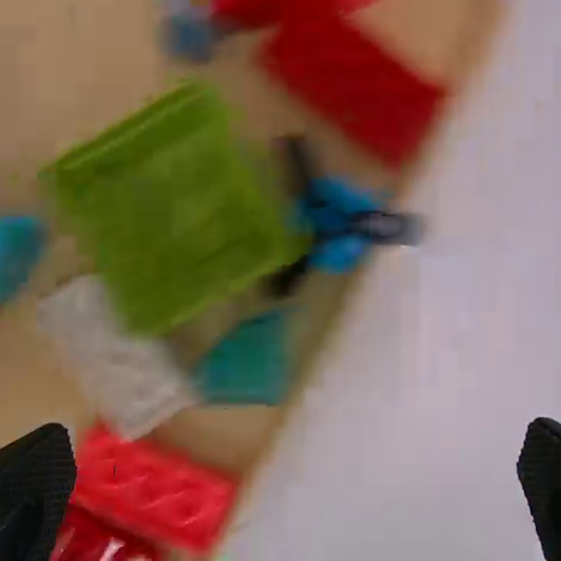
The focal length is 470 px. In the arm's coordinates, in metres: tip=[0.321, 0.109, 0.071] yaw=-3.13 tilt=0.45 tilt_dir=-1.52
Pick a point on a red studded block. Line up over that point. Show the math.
Red studded block: pixel (156, 488)
Spot straight below the gripper: (302, 360)
Gap right in the picture ~ -0.060 m
Gap up in the picture ~ -0.049 m
Picture right, in the arm's axes = (cos(yaw), sin(yaw)) = (cos(-3.13), sin(-3.13)) = (-1.000, -0.012)
Picture up, in the arm's axes = (-sin(yaw), cos(yaw)) = (0.012, -1.000)
Move = gap right * picture right + gap up * picture up = -0.060 * (-1.000, -0.012) + (-0.049) * (0.012, -1.000) = (0.059, 0.050) m
Goal = tip + move = (0.321, 0.109) + (0.059, 0.050) = (0.380, 0.159) m
Distance to move = sqrt(0.059**2 + 0.050**2) = 0.077 m
Already lined up (within 0.02 m)? 0.077 >= 0.02, so no
